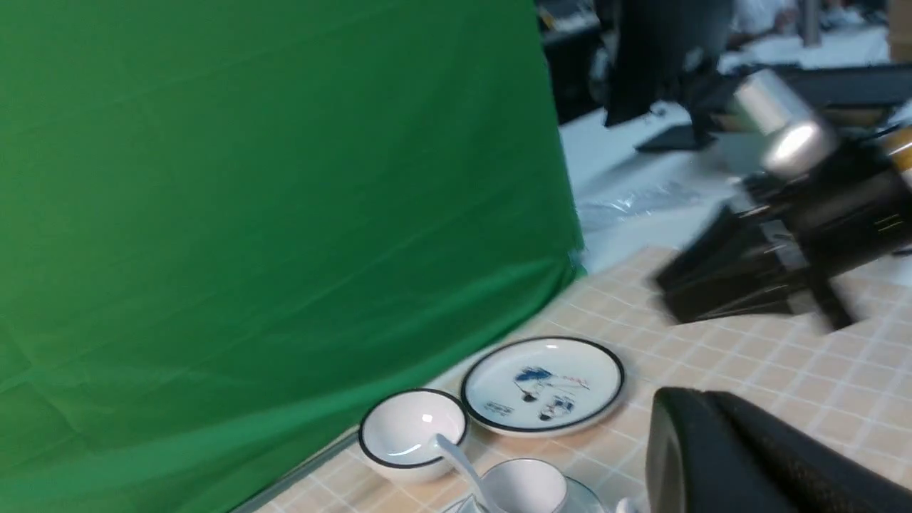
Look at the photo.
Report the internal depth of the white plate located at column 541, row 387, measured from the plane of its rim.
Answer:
15 mm
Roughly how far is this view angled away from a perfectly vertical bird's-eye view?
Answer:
68°
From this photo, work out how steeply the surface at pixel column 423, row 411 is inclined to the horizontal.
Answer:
43°
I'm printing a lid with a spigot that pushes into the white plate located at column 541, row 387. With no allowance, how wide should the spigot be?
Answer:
171 mm
